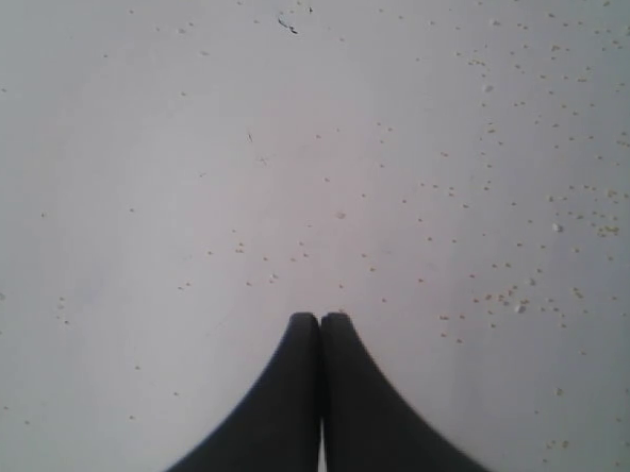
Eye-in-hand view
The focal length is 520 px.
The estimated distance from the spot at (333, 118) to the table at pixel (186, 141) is 87 mm.
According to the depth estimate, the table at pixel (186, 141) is 306 mm from the camera.
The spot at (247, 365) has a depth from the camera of 297 mm.
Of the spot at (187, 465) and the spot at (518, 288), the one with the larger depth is the spot at (518, 288).
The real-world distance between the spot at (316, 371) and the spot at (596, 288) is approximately 248 mm.
